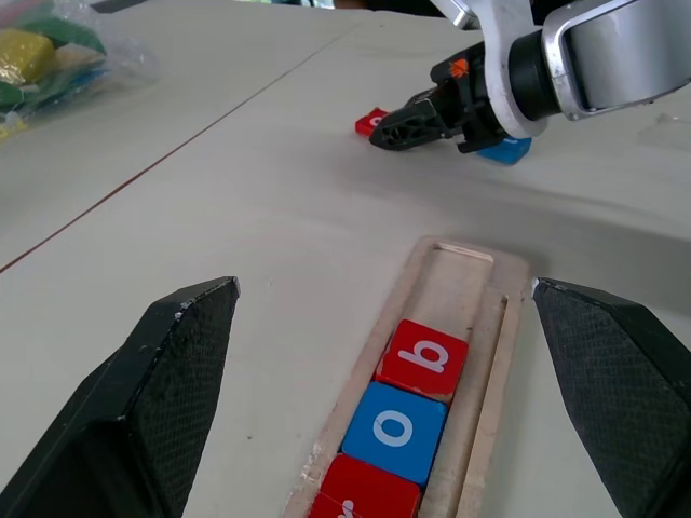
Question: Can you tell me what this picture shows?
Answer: It shows a pale tabletop with red and blue lettered blocks, some of them in a narrow wooden tray, with my gripper's dark fingers at the edges and another robot arm's gripper in the background.

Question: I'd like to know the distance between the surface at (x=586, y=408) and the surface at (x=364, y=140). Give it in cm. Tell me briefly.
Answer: roughly 27.5 cm

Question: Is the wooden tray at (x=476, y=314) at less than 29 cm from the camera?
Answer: yes

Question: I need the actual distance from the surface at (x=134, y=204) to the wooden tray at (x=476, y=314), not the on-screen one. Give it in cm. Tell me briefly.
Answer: Looks like 21.3 cm.

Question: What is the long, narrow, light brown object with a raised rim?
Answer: It's a wooden tray.

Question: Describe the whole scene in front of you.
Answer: I'm looking down at a whitish table with a thin dark red line running across it, and my two black gripper fingers are on either side of the view. Between them is a wooden holder with a row of red and blue blocks marked with white letters. Farther back, another robotic gripper is near a red block and a blue one, and a clear plastic bag of colourful items sits at the upper left.

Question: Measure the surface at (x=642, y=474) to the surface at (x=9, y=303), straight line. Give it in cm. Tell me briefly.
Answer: Roughly 25.4 cm.

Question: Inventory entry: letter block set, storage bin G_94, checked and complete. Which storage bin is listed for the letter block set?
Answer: Bin G_94.

